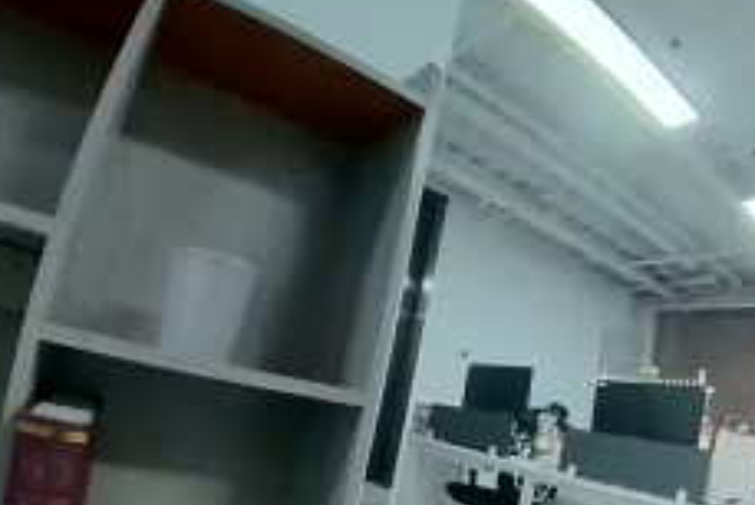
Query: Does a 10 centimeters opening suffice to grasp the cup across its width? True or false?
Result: True
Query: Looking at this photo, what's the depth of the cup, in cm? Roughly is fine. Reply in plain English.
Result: Somewhere near 35 centimeters.
